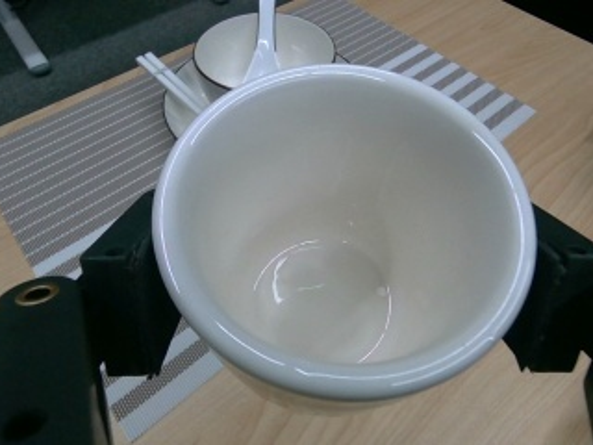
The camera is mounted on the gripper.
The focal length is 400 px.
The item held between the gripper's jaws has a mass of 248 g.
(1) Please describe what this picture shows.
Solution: A black gripper holds an empty white cup above a wooden table, on which a bowl, a spoon and a plate rest on a striped placemat.
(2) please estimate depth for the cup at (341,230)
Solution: About 12.9 centimeters
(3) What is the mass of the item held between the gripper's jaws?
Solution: 248 g
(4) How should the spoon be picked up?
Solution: It should be grasped gently by its upright handle and lifted clear of the bowl.
